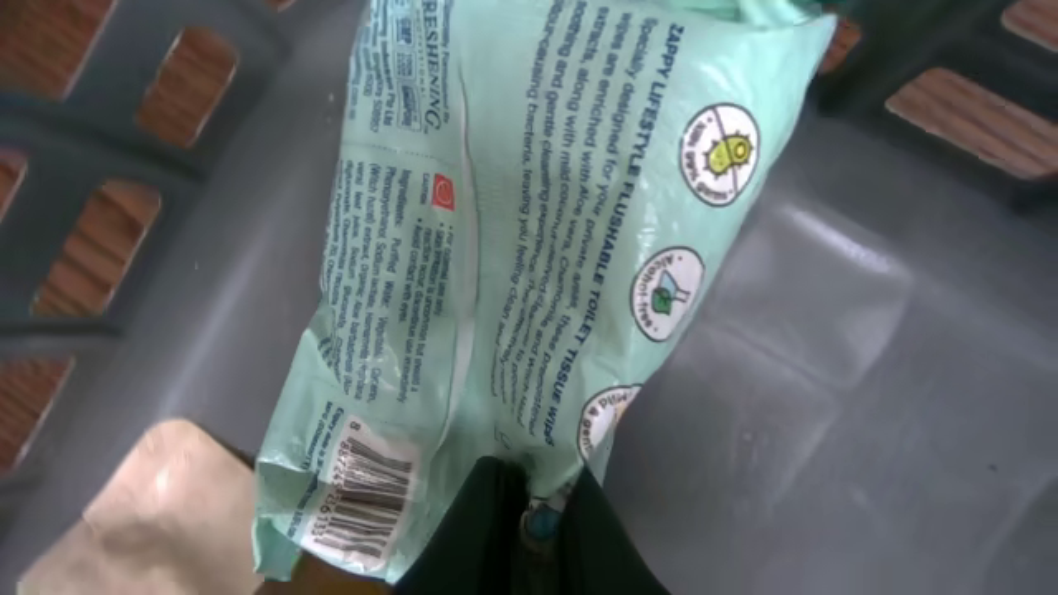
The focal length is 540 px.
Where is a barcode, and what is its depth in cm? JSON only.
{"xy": [379, 480], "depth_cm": 9.4}
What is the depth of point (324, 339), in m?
0.10
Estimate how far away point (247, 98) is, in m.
0.10
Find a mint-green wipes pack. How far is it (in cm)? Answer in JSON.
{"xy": [546, 232], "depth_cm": 7.6}
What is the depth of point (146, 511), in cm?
11.7
